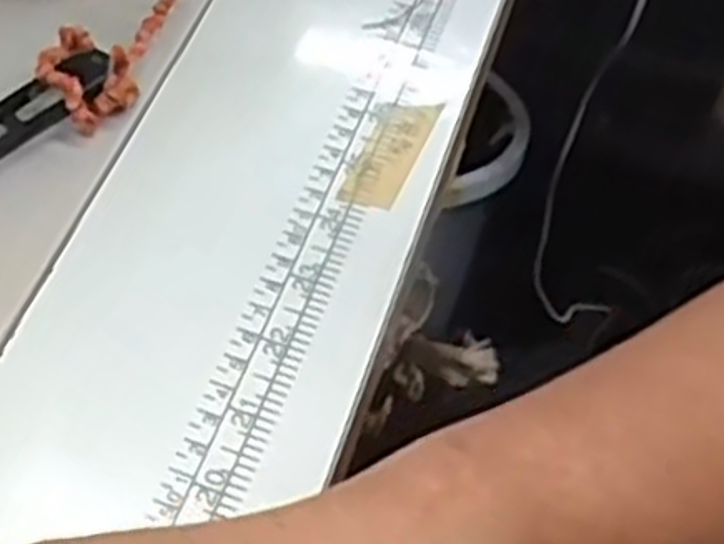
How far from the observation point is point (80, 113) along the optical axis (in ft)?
1.25

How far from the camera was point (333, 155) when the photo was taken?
387 mm

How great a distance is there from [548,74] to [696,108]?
0.25 meters

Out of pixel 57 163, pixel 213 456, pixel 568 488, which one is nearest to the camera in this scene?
pixel 568 488

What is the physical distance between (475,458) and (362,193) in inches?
5.54

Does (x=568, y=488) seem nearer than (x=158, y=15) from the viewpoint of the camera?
Yes

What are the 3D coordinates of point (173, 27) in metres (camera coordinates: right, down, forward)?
(-0.071, -0.093, 0.420)

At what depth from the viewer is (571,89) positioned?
0.99 m

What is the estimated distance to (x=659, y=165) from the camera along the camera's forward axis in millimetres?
1210

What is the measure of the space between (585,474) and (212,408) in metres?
0.12

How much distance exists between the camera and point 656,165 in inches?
47.58

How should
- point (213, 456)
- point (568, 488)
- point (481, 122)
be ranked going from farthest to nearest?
point (481, 122) → point (213, 456) → point (568, 488)

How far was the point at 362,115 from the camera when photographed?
400 mm

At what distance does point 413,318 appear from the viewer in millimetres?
549

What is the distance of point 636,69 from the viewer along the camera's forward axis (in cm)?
112.0

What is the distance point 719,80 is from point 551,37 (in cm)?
27.2

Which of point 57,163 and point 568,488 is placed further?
point 57,163

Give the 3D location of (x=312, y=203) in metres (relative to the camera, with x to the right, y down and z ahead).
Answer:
(-0.017, -0.023, 0.374)

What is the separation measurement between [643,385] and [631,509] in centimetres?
3.6

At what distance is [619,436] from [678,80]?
92.7 cm

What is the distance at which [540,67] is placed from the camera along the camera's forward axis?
98.4 centimetres

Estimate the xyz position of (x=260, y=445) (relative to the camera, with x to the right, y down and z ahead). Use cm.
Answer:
(-3.0, 5.0, 32.7)
